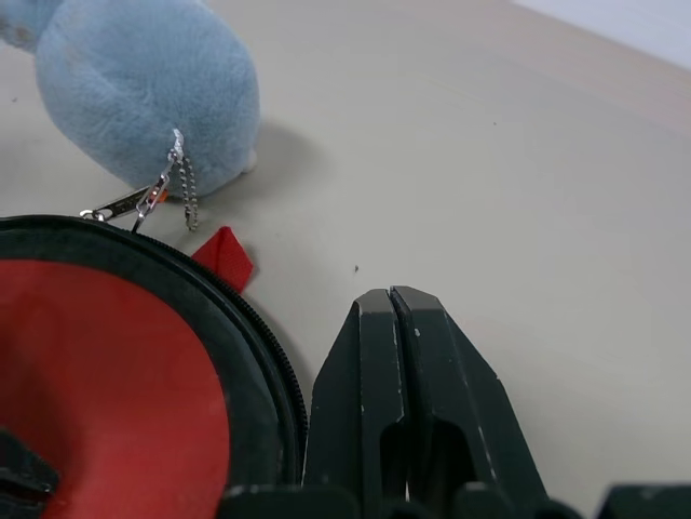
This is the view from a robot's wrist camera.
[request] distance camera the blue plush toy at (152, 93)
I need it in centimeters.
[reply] 14.9
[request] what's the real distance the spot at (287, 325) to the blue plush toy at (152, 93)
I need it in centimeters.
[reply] 9.9
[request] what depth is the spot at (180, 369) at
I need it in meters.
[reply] 0.135
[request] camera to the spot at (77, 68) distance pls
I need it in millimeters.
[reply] 145
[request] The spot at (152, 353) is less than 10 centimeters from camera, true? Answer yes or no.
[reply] No
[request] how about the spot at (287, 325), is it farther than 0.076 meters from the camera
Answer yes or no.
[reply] Yes
